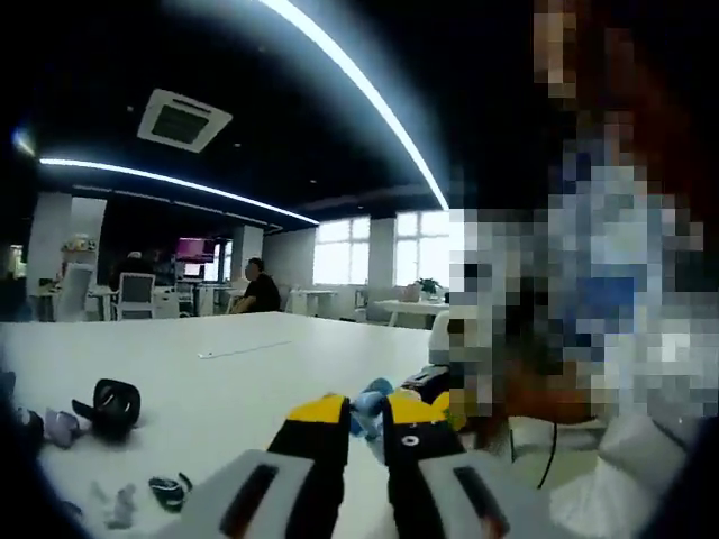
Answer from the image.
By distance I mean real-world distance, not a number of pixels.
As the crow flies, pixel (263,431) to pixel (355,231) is 5.13 m.
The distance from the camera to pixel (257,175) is 3.21 m.
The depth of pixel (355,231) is 5.18 m.
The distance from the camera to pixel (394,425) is 0.08 m.
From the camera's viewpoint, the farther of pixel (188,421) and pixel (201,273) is pixel (201,273).
